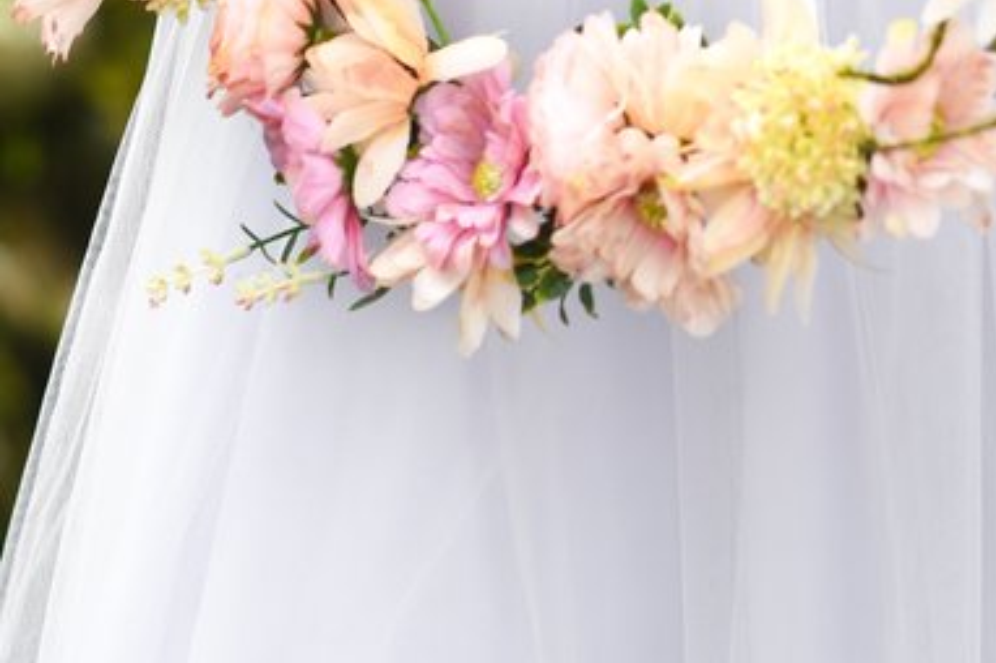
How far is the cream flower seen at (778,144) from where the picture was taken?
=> 990 millimeters
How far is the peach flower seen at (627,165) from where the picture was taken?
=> 1024 millimeters
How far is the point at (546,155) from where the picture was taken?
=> 1035 millimeters
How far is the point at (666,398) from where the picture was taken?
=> 1128 millimeters
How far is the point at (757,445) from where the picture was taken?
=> 1101 millimeters
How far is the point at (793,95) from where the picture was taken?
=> 992 millimeters
